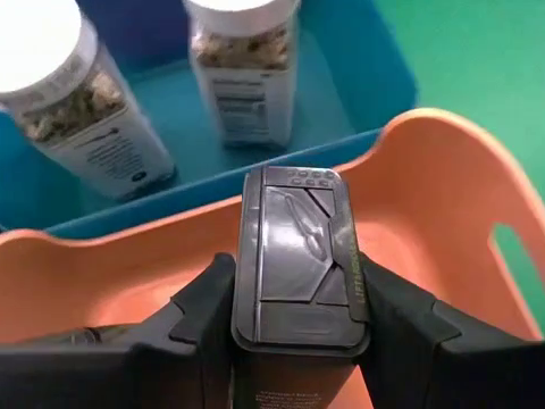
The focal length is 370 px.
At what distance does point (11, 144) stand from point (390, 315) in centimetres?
19.3

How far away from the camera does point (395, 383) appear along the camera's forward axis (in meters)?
0.073

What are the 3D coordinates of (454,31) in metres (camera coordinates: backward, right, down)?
(-0.247, 0.120, -0.114)

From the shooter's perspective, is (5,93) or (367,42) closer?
(5,93)

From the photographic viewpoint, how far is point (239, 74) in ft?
0.519

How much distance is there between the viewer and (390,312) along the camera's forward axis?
0.074 m

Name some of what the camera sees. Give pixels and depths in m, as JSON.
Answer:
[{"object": "orange tray", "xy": [455, 216], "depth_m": 0.166}, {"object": "dark grey boxy tin", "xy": [299, 256], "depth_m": 0.092}]

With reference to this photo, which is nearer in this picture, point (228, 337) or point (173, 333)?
point (173, 333)

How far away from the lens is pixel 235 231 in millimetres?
187

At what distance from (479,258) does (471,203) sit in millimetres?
25

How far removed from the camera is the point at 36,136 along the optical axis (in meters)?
0.140

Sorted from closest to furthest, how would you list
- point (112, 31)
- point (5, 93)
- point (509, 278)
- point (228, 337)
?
point (228, 337)
point (5, 93)
point (509, 278)
point (112, 31)

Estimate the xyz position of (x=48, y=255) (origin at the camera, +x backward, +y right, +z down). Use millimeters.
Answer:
(-152, -96, 22)

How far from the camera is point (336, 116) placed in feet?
0.758

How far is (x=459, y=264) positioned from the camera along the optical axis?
17.4 centimetres

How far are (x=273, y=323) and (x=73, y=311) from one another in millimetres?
147

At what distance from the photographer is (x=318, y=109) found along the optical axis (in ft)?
0.767

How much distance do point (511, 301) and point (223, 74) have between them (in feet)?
0.493
